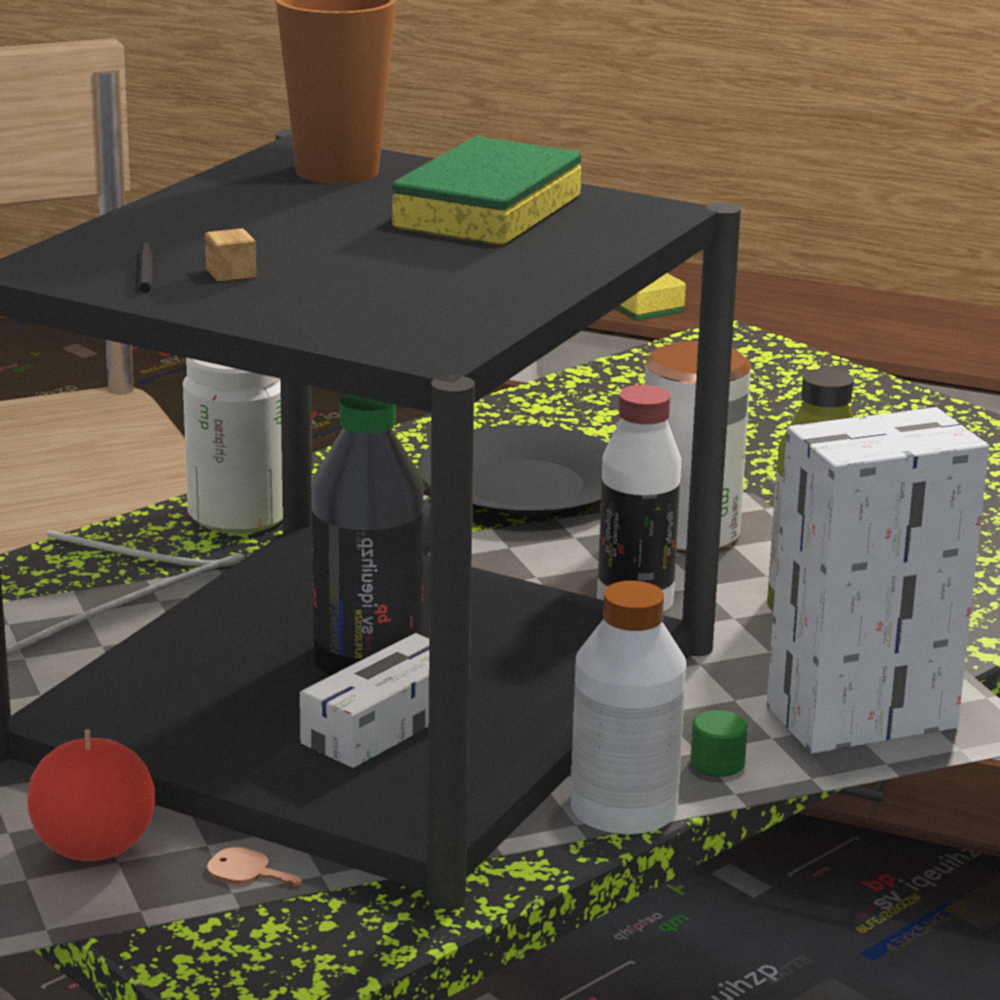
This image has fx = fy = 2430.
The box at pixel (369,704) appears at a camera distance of 1.26 m.
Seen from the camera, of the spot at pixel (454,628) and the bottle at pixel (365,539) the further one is the bottle at pixel (365,539).
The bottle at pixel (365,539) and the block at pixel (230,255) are 0.20 m apart.
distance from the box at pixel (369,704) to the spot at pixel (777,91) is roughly 2.45 m
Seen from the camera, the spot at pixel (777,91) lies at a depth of 3.56 m.
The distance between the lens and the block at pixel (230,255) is 1.18 m.
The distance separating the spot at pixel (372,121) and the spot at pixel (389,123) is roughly 2.51 m.
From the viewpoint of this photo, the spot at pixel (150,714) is 1.31 m away.
